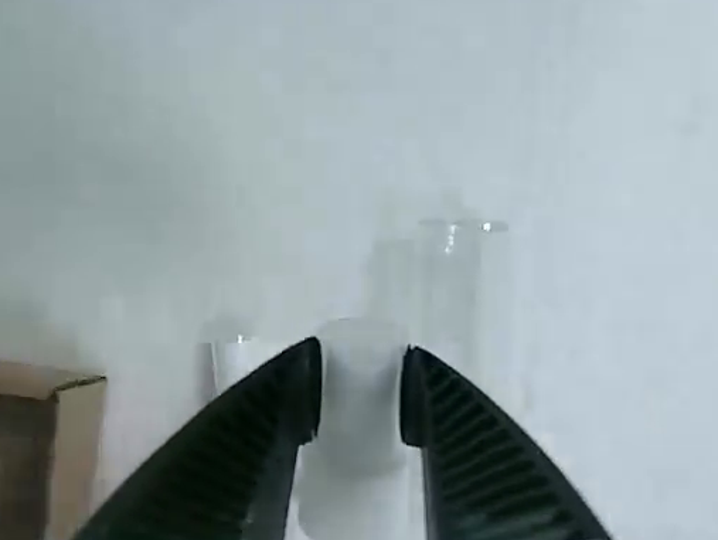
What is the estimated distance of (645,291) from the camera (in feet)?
0.88

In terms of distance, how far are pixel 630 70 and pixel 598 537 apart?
0.24m

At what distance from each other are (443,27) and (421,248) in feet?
0.30

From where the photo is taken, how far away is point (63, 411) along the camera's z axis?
0.21 metres

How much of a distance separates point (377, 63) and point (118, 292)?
0.14 metres

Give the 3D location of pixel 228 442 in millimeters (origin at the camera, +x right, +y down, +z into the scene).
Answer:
(-22, 29, 106)

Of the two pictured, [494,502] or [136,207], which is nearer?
[494,502]

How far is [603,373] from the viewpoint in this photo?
264 millimetres

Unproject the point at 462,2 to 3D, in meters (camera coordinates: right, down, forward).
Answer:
(0.043, -0.111, 0.272)

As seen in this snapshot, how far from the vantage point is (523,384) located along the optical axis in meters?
0.26

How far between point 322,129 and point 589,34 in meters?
0.12

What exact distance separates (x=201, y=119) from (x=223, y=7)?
0.153 feet

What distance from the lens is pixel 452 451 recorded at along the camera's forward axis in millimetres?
106

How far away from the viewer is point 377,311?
0.26 meters

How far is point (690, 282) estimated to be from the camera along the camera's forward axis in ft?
0.88

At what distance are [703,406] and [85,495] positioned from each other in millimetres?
247

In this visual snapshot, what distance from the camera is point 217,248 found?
0.845ft

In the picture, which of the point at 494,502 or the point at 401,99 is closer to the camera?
the point at 494,502

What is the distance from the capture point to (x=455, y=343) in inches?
10.27

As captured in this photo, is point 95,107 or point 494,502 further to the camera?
point 95,107

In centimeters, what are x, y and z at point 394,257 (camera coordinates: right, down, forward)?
(1.4, -0.5, 26.2)
